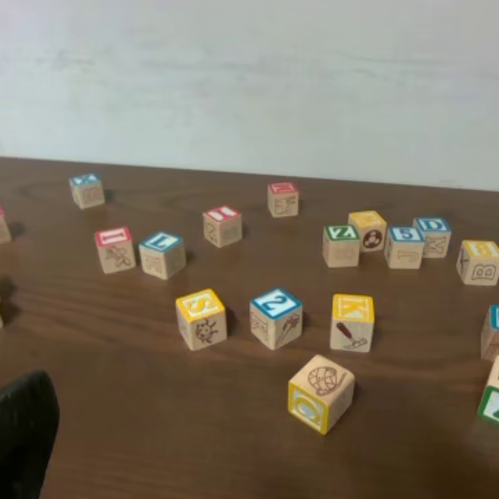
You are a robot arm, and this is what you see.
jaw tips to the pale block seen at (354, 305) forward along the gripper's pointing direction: 0.215 metres
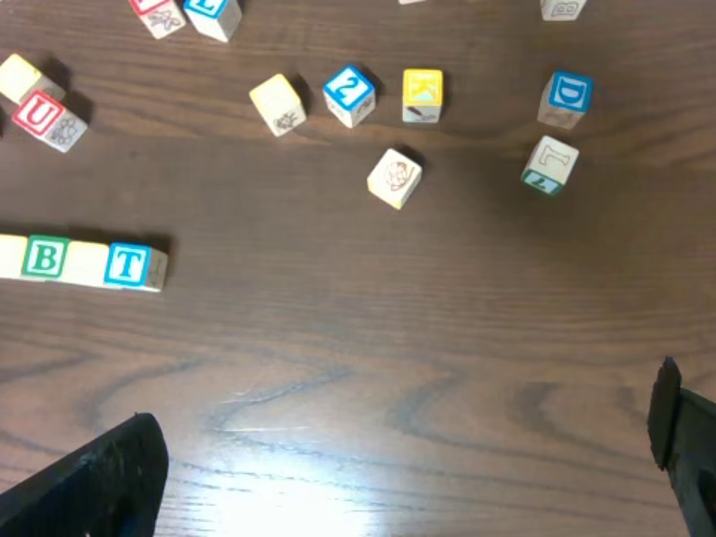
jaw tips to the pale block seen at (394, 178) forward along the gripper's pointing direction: 0.285 metres
